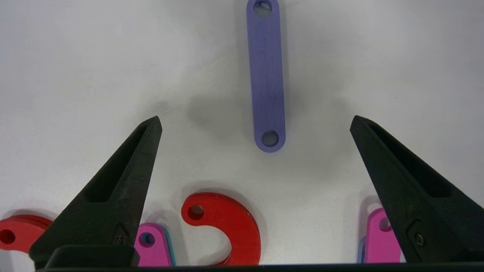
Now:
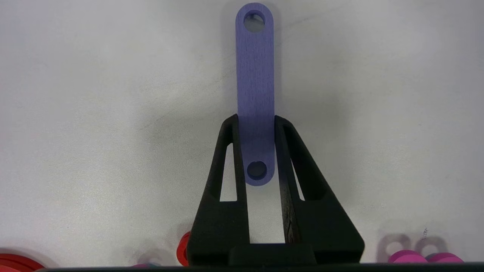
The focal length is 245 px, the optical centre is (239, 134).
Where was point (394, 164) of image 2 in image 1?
hidden
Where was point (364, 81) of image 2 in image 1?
[346, 59]
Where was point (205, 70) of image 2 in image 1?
[208, 48]
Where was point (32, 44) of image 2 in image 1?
[55, 24]
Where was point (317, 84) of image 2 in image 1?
[305, 61]
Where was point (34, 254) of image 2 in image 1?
[52, 215]
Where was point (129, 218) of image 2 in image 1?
hidden
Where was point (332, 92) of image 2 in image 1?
[319, 68]
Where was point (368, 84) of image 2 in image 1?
[350, 62]
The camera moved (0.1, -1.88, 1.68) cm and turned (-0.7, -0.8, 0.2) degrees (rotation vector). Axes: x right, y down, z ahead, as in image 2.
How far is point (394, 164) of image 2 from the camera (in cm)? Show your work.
Same point in image 1: hidden, so can't triangulate
Estimated depth ≈ 12.8 cm
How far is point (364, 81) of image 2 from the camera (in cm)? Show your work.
Same point in image 1: (346, 59)
Lens distortion: small
Corrected for the turn = (346, 59) rotated by (0.7, 0.8, -0.2) degrees = (350, 55)
Shift in y = 55 - 81 = -26 px
Pixels from centre = 55 - 134 = -79 px
Depth = (focal length · move down - pixels from centre · move ahead) / shift = (245 · (-1.88) - (-79) · 1.68) / (-26) = (-460.6 - (-132.72)) / (-26) = -327.88 / (-26) = 12.6 cm
